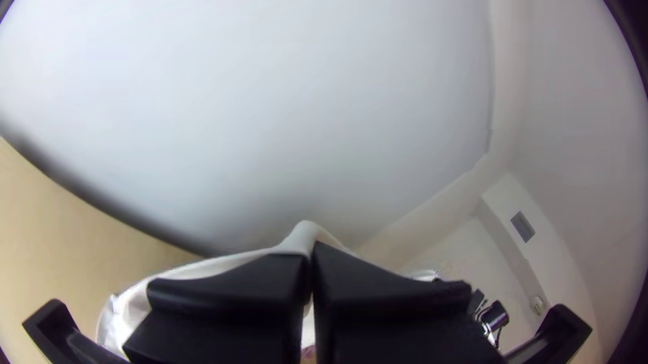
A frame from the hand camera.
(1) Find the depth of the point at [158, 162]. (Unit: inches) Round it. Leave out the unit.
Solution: 20
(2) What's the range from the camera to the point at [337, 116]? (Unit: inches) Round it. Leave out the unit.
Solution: 23
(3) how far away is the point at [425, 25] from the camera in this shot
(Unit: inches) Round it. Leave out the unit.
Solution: 17
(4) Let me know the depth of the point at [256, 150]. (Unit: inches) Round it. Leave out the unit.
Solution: 23
